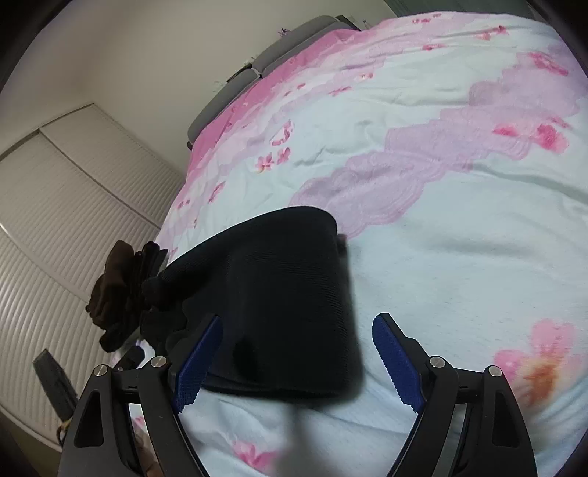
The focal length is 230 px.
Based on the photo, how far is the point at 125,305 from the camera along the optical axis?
437 mm

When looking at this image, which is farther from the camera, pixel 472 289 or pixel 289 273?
pixel 289 273

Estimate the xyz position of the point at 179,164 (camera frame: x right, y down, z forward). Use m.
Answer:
(-1.375, -1.026, 2.228)

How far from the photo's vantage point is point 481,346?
7.7cm

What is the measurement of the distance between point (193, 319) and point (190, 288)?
32 mm

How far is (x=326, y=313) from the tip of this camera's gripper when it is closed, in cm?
2.0

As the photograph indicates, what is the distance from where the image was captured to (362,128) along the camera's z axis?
0.27 m

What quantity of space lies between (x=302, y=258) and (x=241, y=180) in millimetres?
321

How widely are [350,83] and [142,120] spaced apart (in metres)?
2.57

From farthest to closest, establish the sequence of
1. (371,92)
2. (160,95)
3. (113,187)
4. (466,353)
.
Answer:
(160,95), (113,187), (371,92), (466,353)

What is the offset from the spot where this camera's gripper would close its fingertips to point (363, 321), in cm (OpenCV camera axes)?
(4.5, 1.1, 1.7)

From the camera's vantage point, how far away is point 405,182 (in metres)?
0.20

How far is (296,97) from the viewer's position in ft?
1.66

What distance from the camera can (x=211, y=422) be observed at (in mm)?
150

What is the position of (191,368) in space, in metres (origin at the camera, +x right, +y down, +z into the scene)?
(-0.041, 0.045, 0.073)

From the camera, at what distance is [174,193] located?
206.3cm

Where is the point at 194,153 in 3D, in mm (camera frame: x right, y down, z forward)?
(-790, -760, 1482)

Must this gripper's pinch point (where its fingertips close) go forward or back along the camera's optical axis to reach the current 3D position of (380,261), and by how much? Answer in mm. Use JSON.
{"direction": "forward", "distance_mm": 41}

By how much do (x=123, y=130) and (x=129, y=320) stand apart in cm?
252.3

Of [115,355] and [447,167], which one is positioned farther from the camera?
[115,355]

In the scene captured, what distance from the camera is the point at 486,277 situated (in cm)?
9.8

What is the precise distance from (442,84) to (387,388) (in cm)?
36.9

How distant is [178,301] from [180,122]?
2.48 m

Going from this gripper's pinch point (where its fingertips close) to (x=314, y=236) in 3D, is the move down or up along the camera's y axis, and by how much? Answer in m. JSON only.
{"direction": "up", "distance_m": 0.049}

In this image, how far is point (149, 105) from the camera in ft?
5.44

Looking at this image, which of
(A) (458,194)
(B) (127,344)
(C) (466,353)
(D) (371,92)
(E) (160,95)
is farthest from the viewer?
(E) (160,95)

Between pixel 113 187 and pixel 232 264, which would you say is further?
pixel 113 187
